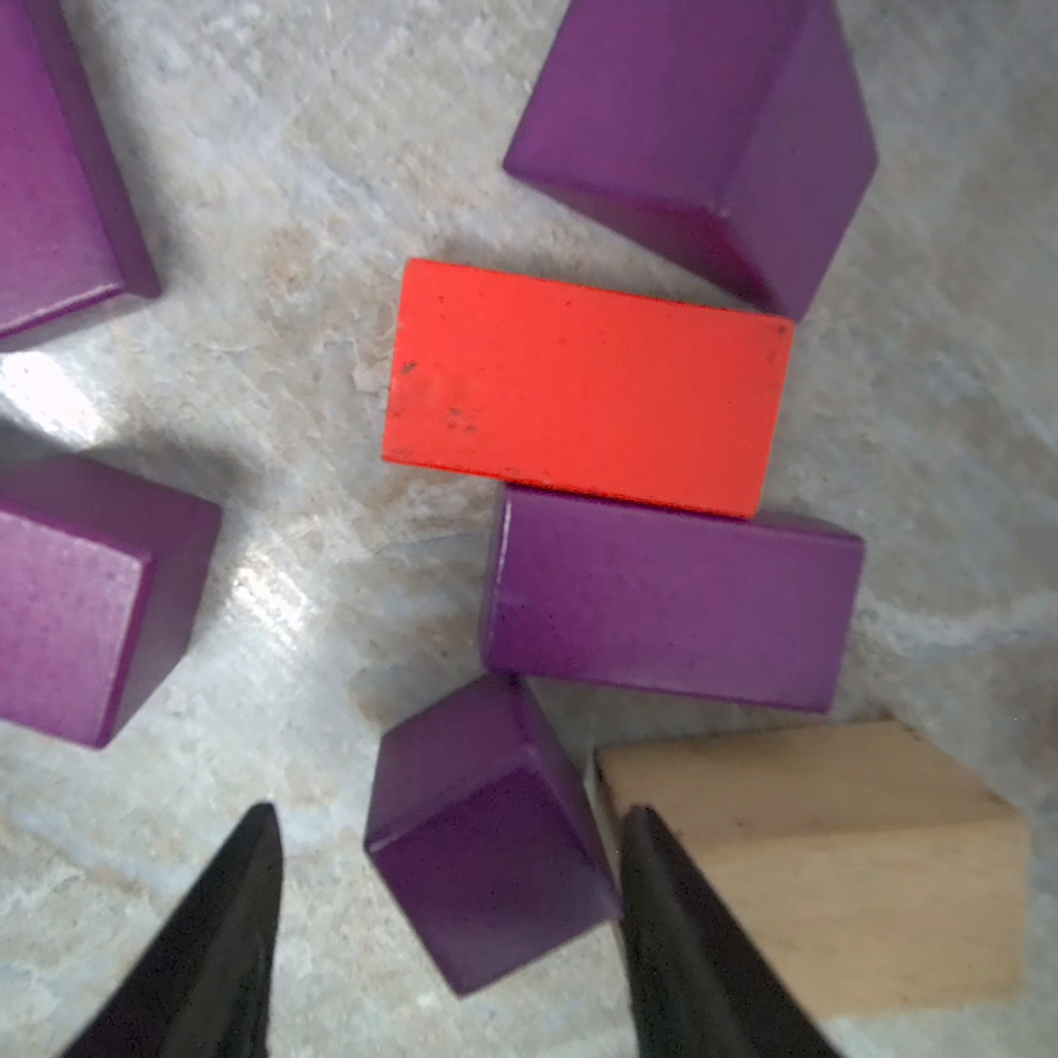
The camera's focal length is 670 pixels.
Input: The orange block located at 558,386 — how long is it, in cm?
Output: 5.9
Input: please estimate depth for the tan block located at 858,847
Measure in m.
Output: 0.102
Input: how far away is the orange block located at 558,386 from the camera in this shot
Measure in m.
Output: 0.103
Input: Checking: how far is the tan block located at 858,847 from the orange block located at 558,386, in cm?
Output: 8.0
